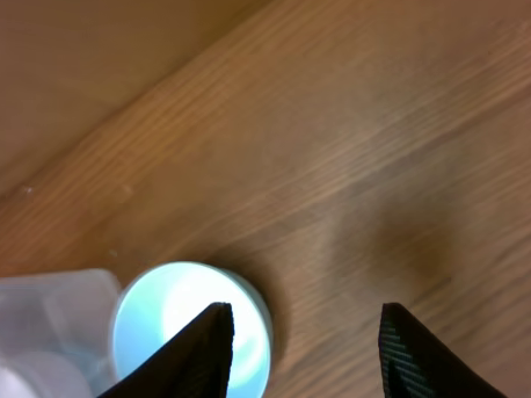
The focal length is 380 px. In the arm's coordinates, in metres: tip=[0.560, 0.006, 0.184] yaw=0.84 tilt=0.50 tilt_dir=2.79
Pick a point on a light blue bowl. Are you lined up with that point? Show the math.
Light blue bowl: pixel (180, 287)
Spot straight below the gripper: (351, 243)
Gap right in the picture: about -0.132 m
Gap up in the picture: about -0.037 m
Picture right, in the arm's axes = (cos(yaw), sin(yaw)) = (cos(0.84), sin(0.84)) = (0.667, 0.745)
Picture up, in the arm's axes = (-sin(yaw), cos(yaw)) = (-0.745, 0.667)
Move = gap right * picture right + gap up * picture up = -0.132 * (0.667, 0.745) + (-0.037) * (-0.745, 0.667) = (-0.060, -0.123) m
New position = tip + move = (0.560, 0.006) + (-0.060, -0.123) = (0.500, -0.117) m
Length of the move = sqrt((-0.060)^2 + (-0.123)^2) = 0.137 m
Lined up (within 0.02 m)? 0.137 >= 0.02, so no
